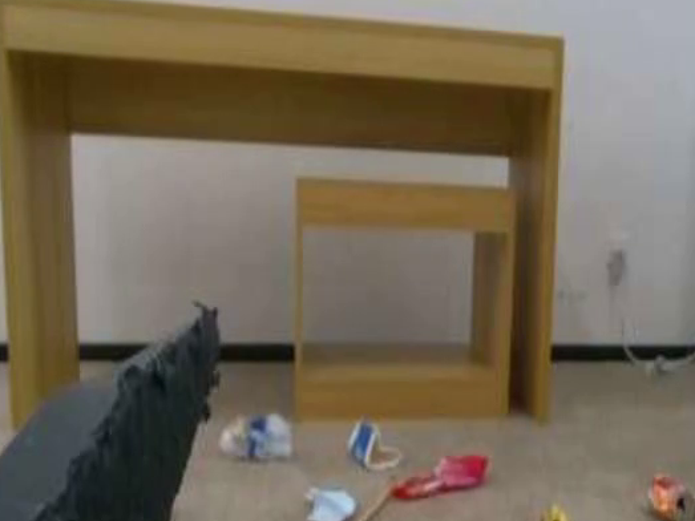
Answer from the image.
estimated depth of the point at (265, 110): 1936 millimeters
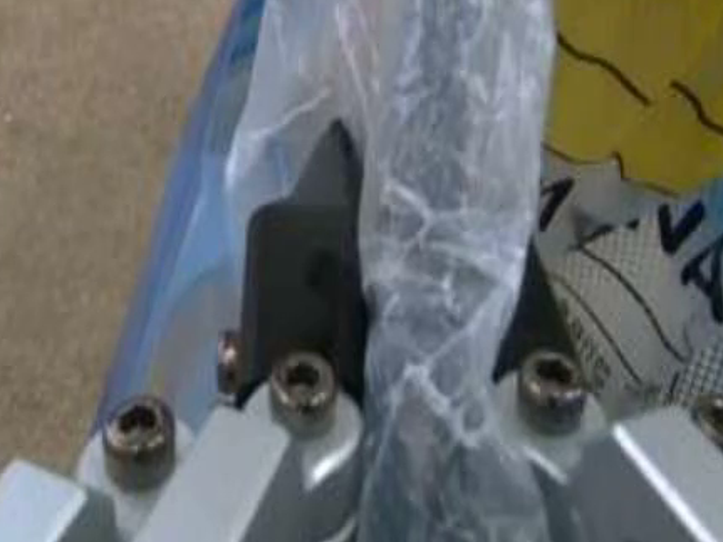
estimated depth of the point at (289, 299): 109 millimeters
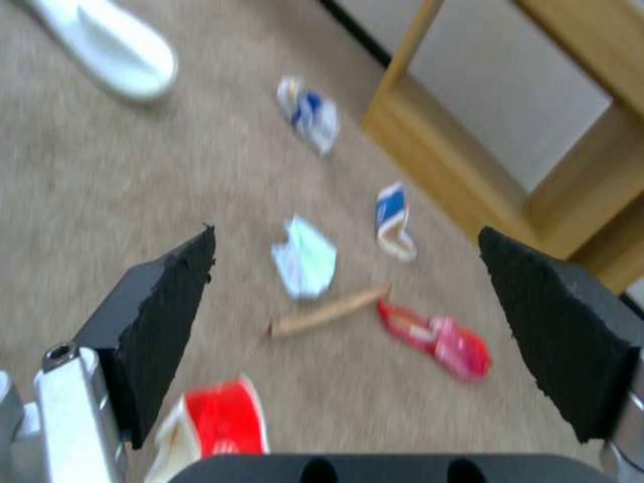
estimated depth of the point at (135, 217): 403 millimeters
